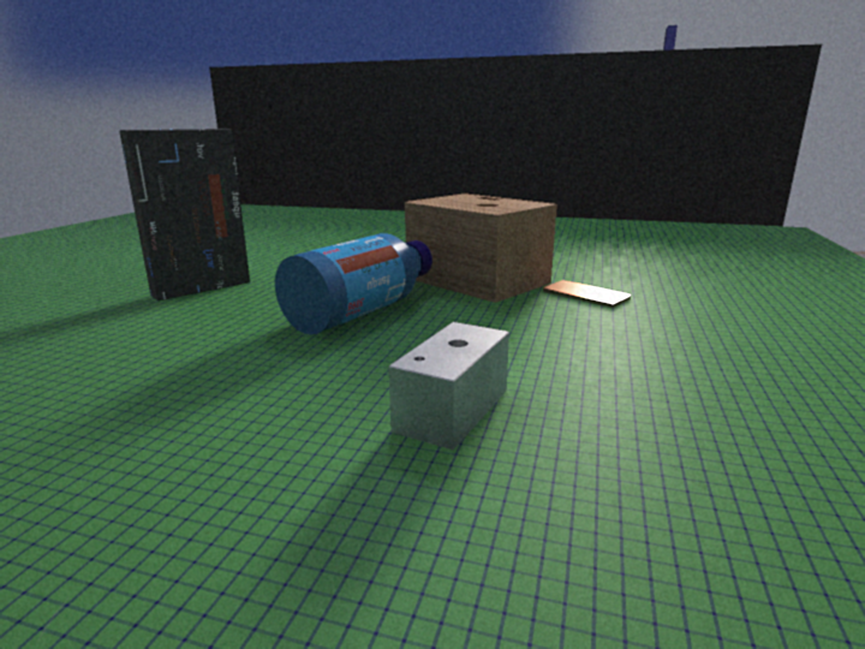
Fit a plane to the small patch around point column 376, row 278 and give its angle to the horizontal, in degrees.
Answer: 78 degrees
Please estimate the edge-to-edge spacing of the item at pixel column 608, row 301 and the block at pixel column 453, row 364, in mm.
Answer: 168 millimeters
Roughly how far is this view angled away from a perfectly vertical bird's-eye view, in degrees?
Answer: 70 degrees
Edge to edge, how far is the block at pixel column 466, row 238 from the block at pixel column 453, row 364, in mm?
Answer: 142 millimeters
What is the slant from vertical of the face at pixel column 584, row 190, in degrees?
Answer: 0 degrees
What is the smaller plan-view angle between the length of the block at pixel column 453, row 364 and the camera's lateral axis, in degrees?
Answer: 62 degrees
